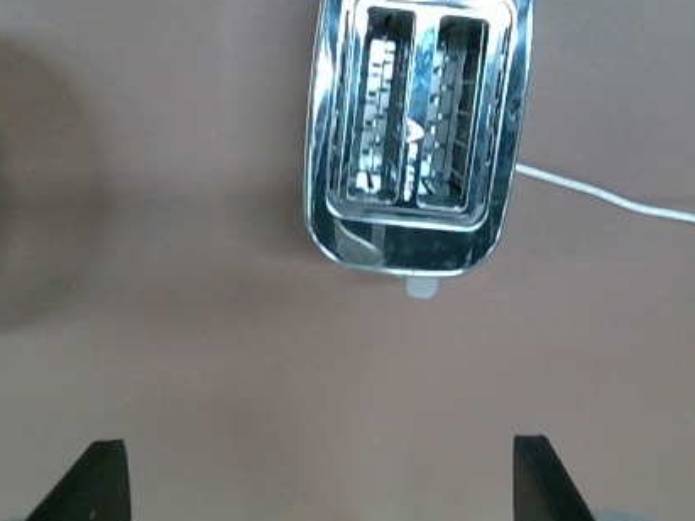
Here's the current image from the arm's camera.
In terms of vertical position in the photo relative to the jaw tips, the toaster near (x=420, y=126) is further up.
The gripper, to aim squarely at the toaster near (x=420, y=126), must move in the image up.
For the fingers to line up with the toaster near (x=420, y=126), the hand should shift 5 cm right.
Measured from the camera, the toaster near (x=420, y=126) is 48 cm away.
